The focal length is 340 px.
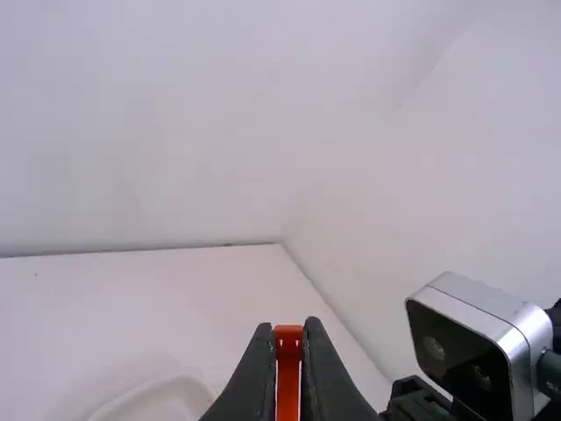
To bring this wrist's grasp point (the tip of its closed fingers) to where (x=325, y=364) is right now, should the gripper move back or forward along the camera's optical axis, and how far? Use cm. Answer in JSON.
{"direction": "back", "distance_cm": 2.7}

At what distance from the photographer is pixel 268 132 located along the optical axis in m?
0.691

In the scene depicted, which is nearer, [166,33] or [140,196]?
[166,33]

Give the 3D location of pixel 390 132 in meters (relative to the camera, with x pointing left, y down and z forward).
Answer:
(-0.282, -0.225, 0.941)

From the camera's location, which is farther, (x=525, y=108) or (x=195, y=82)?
(x=525, y=108)

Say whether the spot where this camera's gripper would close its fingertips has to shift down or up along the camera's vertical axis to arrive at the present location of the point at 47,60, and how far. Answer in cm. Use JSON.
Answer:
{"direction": "up", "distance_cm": 19.6}

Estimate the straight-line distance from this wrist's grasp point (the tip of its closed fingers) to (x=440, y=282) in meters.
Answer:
0.076

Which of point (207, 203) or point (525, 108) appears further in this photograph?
point (525, 108)

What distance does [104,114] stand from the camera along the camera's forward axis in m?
0.439

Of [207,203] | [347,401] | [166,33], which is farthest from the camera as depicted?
[207,203]

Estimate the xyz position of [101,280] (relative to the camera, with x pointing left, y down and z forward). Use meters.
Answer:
(0.300, 0.107, 0.546)

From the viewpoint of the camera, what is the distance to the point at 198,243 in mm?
785

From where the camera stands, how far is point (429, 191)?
87.2 centimetres

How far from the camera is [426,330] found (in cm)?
14.0

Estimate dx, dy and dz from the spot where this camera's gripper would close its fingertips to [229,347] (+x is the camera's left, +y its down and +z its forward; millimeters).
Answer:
(108, 209, 527)

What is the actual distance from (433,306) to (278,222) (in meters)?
0.862

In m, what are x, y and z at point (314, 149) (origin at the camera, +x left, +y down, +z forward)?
(-0.065, -0.159, 0.851)

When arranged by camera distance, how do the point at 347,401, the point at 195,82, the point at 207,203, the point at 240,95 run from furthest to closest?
the point at 207,203, the point at 240,95, the point at 195,82, the point at 347,401

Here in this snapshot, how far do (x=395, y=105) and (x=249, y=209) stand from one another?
495 millimetres

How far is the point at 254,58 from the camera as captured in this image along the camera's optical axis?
53.7cm

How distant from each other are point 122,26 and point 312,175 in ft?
2.031

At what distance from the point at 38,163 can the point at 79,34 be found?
17.1cm

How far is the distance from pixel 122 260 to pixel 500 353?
0.621 m

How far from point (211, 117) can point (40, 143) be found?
9.60 inches

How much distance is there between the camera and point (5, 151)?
0.393m

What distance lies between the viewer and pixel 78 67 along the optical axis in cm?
38.2

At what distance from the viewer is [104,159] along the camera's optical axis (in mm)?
487
